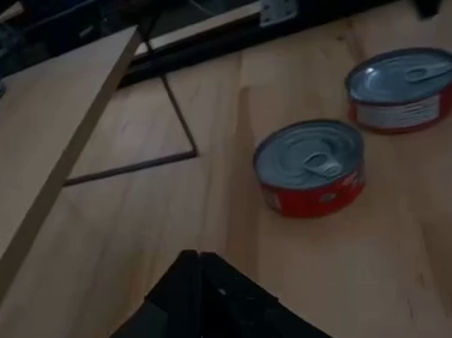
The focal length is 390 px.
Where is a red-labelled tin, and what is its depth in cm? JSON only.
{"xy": [309, 155], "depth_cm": 30.7}
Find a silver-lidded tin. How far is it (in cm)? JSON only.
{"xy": [403, 82], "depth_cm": 32.4}
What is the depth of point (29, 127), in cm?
26.4
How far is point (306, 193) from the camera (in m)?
0.287
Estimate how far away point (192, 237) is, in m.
0.340
